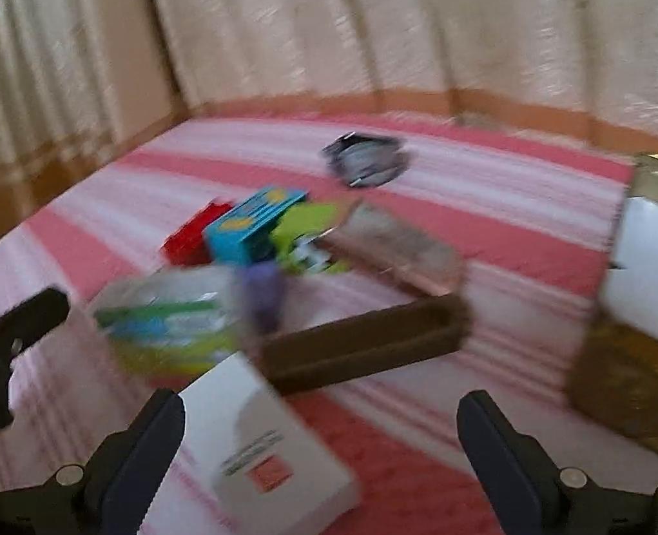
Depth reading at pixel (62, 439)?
about 16.5 cm
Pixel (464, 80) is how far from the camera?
about 39.8 cm
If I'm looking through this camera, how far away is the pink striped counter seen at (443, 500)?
about 12.4 cm
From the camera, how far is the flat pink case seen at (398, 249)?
about 19.8 cm
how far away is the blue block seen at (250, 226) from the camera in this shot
about 23.8 cm
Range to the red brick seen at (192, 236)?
about 26.8 cm
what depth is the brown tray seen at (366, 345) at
about 17.4 cm
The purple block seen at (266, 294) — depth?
about 21.4 cm
